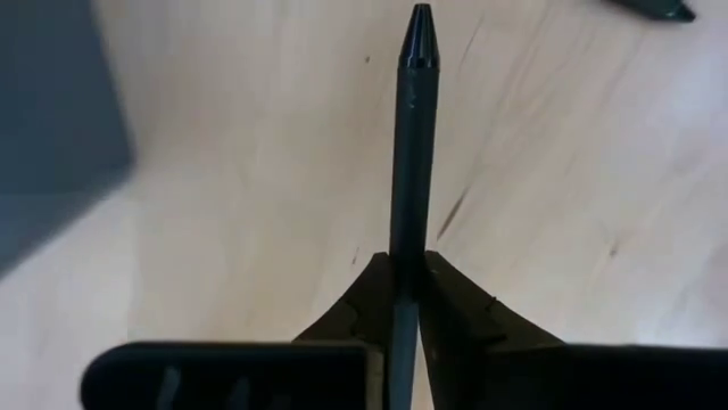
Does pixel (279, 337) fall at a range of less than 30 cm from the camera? yes
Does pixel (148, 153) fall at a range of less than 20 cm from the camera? yes
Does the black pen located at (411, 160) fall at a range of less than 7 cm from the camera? no
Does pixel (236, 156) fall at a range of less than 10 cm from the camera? no
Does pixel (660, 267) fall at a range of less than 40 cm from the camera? yes
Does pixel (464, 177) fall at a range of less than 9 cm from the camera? no
